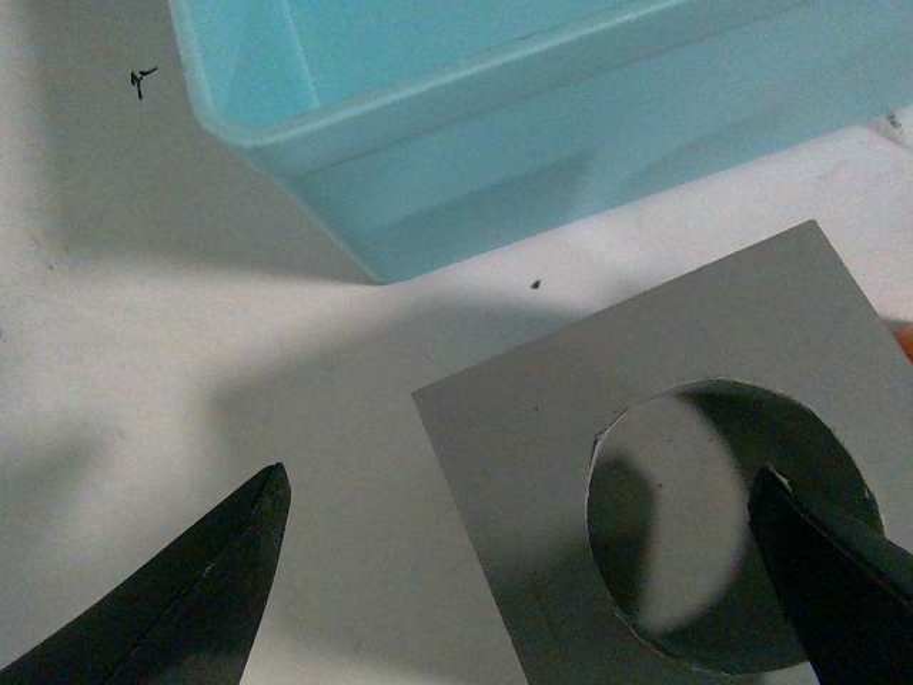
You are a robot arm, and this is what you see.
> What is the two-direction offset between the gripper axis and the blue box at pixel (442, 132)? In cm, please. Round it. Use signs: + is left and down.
+1, -5
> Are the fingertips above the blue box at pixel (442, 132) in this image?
no
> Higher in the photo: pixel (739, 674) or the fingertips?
the fingertips
